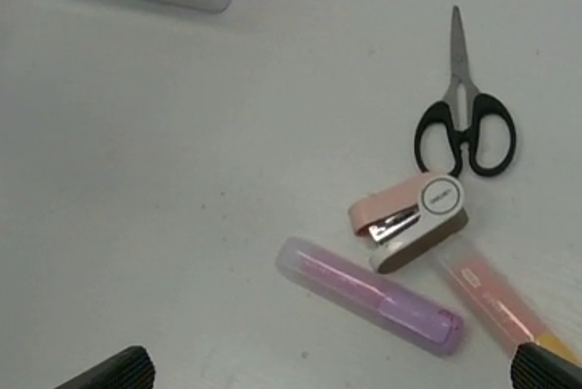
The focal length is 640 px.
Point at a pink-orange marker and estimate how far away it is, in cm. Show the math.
Position in the image: (508, 318)
Opposite edges: (485, 326), (520, 295)
Size in the image = √((520 - 485)² + (326 - 295)²) = 47 px
Real size ≈ 2.5 cm
Distance from the camera = focal length × real size / size in the image = 640 × 2.5 / 47 = 34.0 cm
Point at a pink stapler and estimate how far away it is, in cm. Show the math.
Position in the image: (415, 213)
Opposite edges: (370, 238), (463, 192)
Size in the image = √((463 - 370)² + (238 - 192)²) = 104 px
Real size ≈ 5.7 cm
Distance from the camera = focal length × real size / size in the image = 640 × 5.7 / 104 = 35.1 cm
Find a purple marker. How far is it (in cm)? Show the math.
Position in the image: (368, 294)
Opposite edges: (281, 249), (460, 341)
Size in the image = √((460 - 281)² + (341 - 249)²) = 201 px
Real size ≈ 12.1 cm
Distance from the camera = focal length × real size / size in the image = 640 × 12.1 / 201 = 38.5 cm
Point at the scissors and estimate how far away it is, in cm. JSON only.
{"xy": [444, 112], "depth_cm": 37.7}
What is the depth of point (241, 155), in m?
0.42
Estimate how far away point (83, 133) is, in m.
0.47
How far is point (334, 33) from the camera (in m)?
0.42
